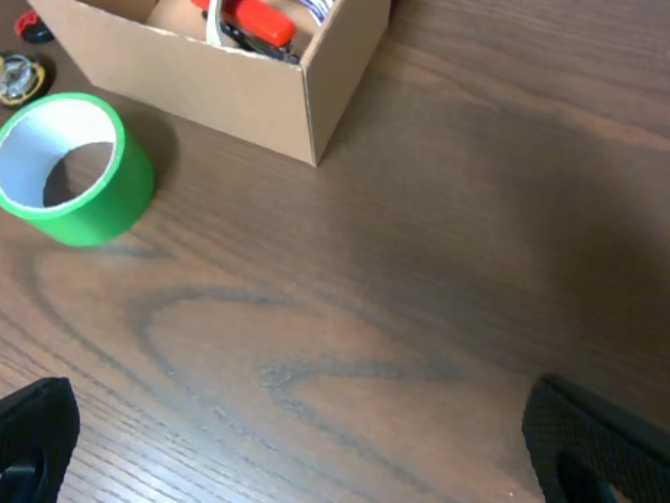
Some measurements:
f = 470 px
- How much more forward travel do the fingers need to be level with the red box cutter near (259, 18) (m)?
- 0.279 metres
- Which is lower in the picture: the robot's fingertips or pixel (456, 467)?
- pixel (456, 467)
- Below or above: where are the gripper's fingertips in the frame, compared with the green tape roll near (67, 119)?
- below
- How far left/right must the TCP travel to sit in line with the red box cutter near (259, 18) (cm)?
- 2.8 centimetres left
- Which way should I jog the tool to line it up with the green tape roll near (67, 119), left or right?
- left
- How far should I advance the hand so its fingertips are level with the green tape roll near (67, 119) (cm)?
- 24.8 centimetres
